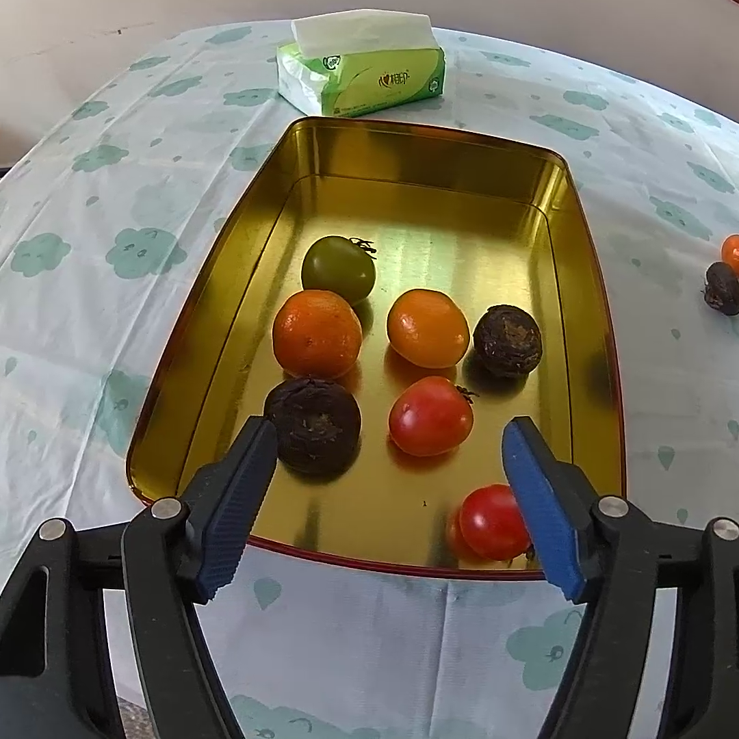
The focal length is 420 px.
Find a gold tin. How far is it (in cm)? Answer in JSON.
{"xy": [478, 218], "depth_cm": 26.8}
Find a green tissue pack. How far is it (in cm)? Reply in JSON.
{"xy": [349, 63], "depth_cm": 29.9}
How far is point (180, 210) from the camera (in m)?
0.263
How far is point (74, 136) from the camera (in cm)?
33.6
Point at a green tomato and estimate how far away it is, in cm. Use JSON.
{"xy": [337, 265], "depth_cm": 19.9}
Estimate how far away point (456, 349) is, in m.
0.187
